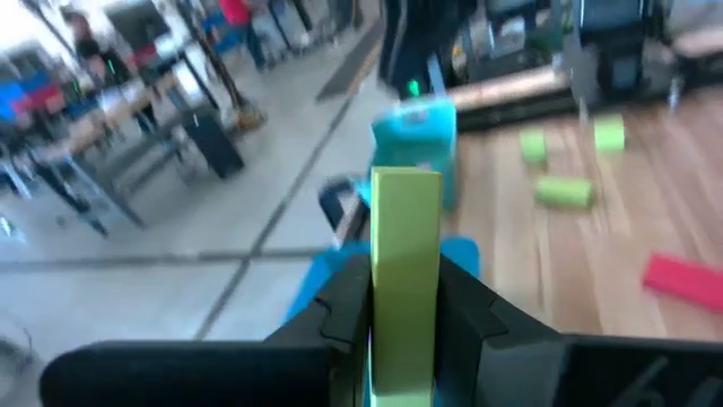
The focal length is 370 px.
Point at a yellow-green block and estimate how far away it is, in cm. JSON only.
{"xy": [404, 187], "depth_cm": 7.9}
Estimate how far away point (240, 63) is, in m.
4.978
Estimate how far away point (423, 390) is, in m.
0.085
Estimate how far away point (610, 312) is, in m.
0.320
